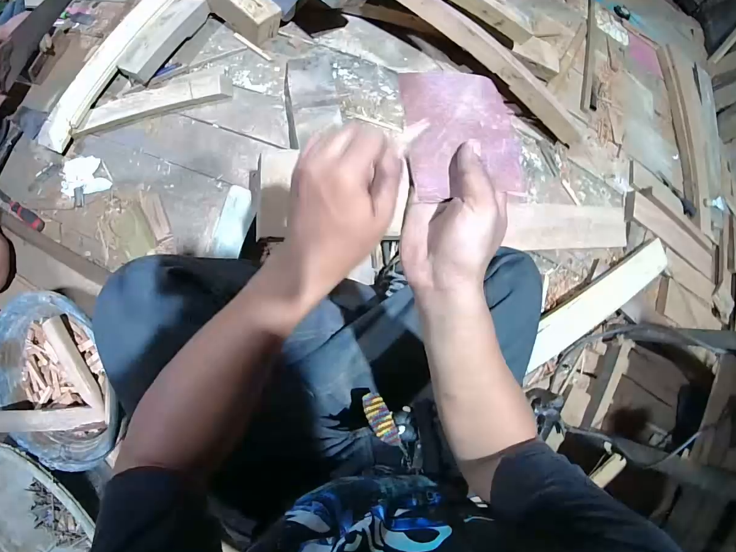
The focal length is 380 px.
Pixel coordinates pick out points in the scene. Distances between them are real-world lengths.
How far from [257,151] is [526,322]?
58.0 cm

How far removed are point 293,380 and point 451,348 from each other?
0.240 meters

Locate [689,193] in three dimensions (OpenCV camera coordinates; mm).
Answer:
(1165, -280, 950)

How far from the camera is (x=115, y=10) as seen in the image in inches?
26.03

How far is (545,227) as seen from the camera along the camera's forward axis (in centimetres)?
80.5

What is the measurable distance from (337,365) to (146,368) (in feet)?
0.910

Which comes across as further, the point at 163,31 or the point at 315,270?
the point at 163,31

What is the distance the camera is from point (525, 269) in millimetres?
497

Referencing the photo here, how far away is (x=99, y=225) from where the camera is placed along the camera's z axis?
24.72 inches

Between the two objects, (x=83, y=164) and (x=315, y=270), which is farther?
(x=83, y=164)

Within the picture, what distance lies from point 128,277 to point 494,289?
0.433 meters

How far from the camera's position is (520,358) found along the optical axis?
19.51 inches

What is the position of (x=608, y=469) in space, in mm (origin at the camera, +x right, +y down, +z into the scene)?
(507, 407, 585)

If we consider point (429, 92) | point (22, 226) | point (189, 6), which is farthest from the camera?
point (189, 6)

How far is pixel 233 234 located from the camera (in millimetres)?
647

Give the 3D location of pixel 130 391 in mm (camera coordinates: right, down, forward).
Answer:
(-209, 105, 273)

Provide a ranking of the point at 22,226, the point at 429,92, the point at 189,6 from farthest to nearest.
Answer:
the point at 189,6
the point at 22,226
the point at 429,92

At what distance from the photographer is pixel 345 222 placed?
252 millimetres

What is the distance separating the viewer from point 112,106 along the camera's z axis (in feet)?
2.044

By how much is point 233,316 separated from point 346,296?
1.022 feet

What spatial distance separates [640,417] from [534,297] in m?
0.712

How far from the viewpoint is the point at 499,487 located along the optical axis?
0.965ft
